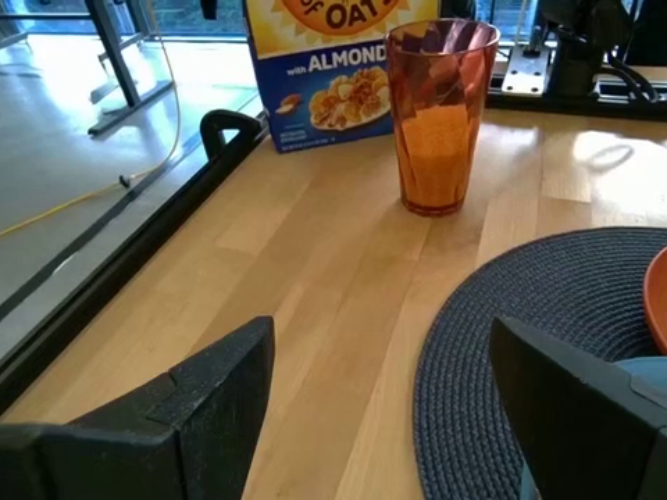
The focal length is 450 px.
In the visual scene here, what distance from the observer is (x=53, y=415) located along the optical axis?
306 millimetres

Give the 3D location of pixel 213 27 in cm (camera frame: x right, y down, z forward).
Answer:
(-93.1, -173.1, 350.0)

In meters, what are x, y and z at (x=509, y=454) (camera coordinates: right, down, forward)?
(0.101, 0.118, 0.256)

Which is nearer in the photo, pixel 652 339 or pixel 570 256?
pixel 652 339

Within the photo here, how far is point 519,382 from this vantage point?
9.1cm

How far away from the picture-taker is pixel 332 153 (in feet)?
1.747

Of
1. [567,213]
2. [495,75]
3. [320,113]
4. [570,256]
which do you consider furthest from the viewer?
[495,75]

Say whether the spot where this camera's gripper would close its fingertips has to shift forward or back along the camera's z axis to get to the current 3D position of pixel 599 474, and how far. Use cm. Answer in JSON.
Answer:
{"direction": "back", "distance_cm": 4.2}

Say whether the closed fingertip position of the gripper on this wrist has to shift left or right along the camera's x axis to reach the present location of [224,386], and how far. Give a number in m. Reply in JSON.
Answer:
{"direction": "left", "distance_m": 0.029}

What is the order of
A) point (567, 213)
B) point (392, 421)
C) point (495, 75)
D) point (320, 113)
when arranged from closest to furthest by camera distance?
point (392, 421) → point (567, 213) → point (320, 113) → point (495, 75)

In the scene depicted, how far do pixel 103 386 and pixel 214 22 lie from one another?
374.7 centimetres

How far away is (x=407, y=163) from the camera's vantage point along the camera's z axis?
40.5 cm

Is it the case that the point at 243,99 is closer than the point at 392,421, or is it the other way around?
the point at 392,421

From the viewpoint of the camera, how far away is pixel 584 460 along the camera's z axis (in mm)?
70

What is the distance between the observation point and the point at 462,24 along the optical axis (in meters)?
0.377

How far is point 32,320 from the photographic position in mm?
1572

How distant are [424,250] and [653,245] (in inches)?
7.49

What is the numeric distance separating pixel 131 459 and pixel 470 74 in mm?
353

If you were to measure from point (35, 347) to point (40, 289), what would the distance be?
162.2 cm

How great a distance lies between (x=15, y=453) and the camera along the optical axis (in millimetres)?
36

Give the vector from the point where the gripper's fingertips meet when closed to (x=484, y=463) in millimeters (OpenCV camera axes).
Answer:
(74, 101, 144)

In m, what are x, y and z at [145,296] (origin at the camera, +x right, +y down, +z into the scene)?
(-0.160, 0.039, 0.383)

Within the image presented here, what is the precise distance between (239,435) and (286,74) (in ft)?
1.508

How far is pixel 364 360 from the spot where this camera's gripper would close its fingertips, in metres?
0.215

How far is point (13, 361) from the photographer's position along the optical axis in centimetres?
32.5

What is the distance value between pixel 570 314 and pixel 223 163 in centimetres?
38.4

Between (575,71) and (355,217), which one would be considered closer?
(355,217)
